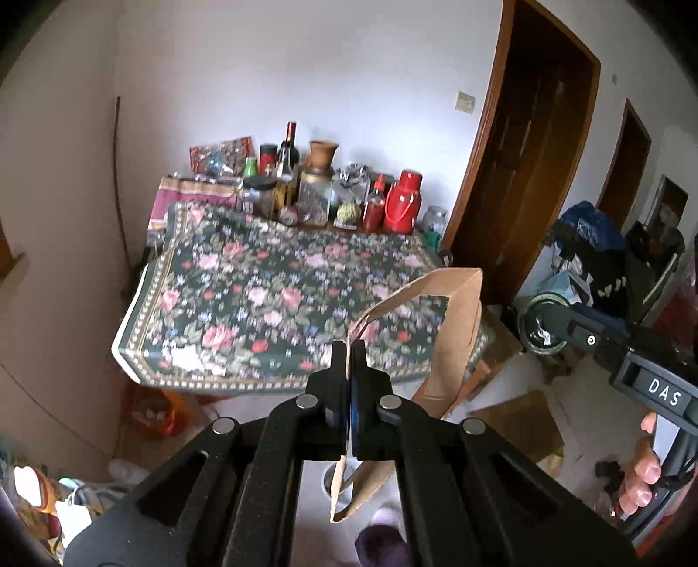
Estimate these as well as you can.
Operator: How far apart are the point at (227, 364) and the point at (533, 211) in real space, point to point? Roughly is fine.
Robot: 191 cm.
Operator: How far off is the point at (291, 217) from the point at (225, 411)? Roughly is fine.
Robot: 85 cm.
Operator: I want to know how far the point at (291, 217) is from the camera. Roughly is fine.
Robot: 73 cm.
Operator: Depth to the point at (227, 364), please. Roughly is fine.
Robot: 39 cm.
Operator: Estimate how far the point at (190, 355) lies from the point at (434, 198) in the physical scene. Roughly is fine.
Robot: 113 cm.
